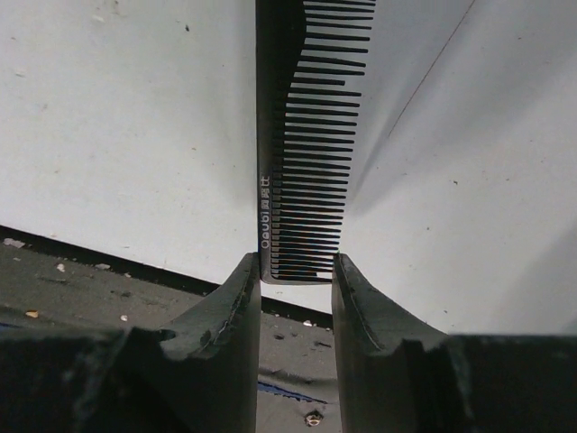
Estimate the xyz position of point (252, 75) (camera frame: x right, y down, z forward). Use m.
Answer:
(-0.011, -0.045, 0.125)

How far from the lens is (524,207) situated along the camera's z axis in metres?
0.152

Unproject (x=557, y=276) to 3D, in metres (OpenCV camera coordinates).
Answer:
(0.124, 0.028, 0.174)

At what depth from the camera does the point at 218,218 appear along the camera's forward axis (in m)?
0.159

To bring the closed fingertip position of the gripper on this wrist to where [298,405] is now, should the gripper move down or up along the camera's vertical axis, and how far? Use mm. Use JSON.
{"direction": "down", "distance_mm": 22}

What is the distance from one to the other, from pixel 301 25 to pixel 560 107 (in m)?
0.092

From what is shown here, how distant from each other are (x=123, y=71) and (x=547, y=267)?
0.621ft

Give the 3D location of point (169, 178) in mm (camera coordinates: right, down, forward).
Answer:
(-45, -14, 148)

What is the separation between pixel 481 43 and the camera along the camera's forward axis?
0.117 metres

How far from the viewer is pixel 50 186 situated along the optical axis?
152mm

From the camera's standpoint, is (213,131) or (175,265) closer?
(213,131)

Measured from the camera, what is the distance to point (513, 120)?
131 mm

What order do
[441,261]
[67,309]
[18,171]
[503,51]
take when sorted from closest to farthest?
[503,51]
[18,171]
[441,261]
[67,309]

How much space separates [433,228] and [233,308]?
10.2 centimetres

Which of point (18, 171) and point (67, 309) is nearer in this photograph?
point (18, 171)

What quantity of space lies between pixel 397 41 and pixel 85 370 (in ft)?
0.391

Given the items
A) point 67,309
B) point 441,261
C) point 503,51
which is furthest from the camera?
point 67,309

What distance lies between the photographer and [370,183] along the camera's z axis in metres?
0.147

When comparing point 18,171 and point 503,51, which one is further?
point 18,171

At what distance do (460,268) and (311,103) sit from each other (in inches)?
4.13

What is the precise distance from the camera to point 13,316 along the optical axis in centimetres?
19.3

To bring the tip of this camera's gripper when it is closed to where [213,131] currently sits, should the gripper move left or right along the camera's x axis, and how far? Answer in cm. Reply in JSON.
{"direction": "left", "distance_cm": 3.1}

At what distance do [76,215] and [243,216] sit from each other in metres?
0.068

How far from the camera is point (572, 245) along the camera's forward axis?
0.533ft

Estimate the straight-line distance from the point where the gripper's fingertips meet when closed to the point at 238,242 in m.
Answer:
0.031

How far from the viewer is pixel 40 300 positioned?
0.187 metres

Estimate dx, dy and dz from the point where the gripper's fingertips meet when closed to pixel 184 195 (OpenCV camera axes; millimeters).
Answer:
(-45, -26, 3)
